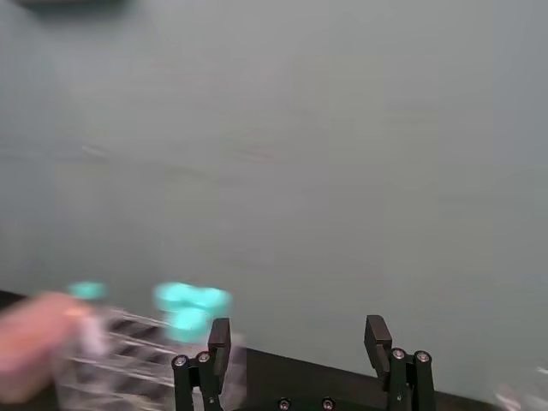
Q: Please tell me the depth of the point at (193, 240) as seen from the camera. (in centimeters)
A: 74.2 centimeters
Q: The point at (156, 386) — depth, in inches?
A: 13.0 inches
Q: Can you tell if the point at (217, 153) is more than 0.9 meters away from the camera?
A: Nope
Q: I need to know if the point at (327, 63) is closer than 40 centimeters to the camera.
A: Nope
